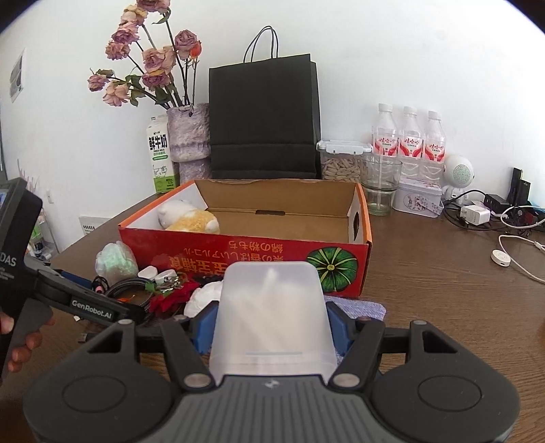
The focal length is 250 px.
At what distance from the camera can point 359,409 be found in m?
0.045

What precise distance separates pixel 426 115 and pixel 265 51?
432 millimetres

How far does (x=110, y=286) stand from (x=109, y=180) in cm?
83.9

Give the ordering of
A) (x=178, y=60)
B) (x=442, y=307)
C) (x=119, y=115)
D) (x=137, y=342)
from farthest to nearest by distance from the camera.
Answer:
1. (x=119, y=115)
2. (x=178, y=60)
3. (x=442, y=307)
4. (x=137, y=342)

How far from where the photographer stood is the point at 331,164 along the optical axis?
517 millimetres

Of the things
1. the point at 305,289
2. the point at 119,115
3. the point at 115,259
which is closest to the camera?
the point at 305,289

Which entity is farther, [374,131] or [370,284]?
[374,131]

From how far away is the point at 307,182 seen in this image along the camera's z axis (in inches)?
17.64

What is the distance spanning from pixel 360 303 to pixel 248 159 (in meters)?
0.456

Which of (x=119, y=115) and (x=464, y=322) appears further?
(x=119, y=115)

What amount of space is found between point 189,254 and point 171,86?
18.23 inches

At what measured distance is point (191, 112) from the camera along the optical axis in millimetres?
534

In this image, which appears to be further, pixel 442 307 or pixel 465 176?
pixel 465 176

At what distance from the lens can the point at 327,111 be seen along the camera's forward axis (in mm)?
556

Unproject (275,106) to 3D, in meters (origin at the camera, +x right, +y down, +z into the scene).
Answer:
(0.003, -0.302, 0.488)

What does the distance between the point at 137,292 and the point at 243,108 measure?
1.462 feet

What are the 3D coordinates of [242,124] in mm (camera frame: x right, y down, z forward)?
(-72, -278, 531)

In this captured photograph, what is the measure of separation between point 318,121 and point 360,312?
49.2cm

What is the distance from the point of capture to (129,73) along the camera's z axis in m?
0.625

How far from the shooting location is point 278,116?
495mm

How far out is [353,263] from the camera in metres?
0.249

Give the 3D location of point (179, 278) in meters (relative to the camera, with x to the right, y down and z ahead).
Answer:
(-0.101, 0.034, 0.256)

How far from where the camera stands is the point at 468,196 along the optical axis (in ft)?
1.625
